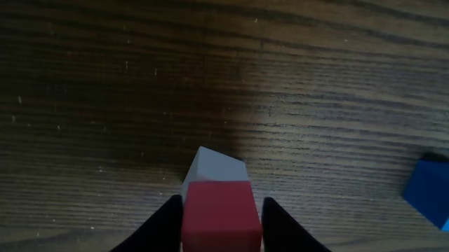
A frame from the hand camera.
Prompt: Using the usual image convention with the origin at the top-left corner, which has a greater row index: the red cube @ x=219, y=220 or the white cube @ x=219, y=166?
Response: the red cube

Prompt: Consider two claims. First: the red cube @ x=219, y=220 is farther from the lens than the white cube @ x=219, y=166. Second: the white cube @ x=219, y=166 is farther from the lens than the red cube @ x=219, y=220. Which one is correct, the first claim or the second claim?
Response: the second claim

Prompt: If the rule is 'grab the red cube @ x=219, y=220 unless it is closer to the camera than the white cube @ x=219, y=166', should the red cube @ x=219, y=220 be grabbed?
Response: no

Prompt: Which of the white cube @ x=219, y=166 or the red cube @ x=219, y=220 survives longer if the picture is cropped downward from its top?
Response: the red cube

